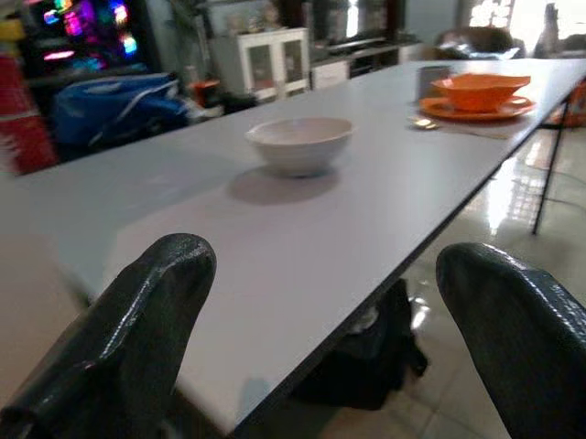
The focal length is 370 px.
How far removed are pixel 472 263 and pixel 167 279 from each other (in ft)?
0.225

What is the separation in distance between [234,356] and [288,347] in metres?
0.036

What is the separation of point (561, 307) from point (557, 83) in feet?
3.484

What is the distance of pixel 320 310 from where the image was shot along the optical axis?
28.2 centimetres

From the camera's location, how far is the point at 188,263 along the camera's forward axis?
0.084 m

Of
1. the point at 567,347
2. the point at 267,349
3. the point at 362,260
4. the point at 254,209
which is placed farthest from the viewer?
the point at 254,209

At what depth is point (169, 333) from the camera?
0.077 meters

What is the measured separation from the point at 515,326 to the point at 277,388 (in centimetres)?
18.1

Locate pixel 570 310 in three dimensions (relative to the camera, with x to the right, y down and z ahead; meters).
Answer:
(0.049, 0.016, 0.065)

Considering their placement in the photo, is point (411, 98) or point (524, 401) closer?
point (524, 401)

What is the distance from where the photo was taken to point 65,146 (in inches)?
33.53

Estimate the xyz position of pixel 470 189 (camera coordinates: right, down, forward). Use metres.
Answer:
(0.205, -0.035, 0.438)

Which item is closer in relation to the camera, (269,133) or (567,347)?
(567,347)

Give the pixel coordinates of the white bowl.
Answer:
[299, 144]

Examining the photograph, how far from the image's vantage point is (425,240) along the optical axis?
36.1 cm

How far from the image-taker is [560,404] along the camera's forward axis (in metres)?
0.062

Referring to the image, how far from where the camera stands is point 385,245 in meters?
0.351

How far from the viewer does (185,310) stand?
0.086 m
